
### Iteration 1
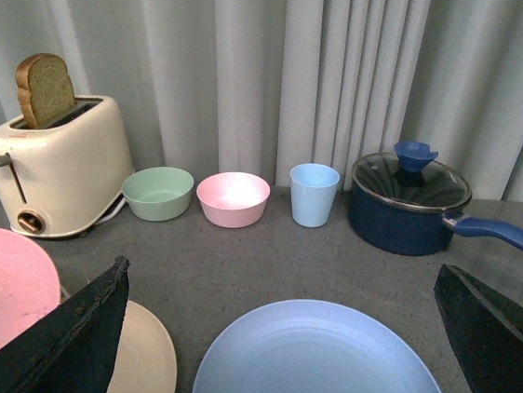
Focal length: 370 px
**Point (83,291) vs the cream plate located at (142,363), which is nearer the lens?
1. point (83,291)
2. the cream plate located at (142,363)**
1


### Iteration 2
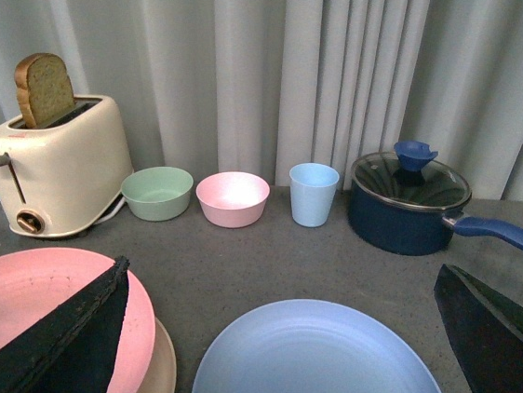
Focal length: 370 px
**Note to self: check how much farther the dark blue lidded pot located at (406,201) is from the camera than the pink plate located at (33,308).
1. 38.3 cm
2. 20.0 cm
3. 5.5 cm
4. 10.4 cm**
4

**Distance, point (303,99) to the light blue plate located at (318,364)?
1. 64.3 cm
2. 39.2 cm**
2

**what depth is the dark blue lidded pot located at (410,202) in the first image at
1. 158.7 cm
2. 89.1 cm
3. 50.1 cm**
3

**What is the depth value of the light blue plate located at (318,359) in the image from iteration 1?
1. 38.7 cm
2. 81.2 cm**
1

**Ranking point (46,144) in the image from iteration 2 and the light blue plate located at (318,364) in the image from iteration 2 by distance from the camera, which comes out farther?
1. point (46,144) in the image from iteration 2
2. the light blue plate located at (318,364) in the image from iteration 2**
1

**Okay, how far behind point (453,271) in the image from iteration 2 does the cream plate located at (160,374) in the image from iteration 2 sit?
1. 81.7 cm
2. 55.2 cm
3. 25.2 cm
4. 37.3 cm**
3

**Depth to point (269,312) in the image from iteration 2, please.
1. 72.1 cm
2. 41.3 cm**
2

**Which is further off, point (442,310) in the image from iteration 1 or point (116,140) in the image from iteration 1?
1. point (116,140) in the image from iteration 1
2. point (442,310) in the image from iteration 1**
1

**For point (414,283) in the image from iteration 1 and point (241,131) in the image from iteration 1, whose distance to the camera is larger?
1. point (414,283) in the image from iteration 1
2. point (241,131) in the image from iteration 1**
2

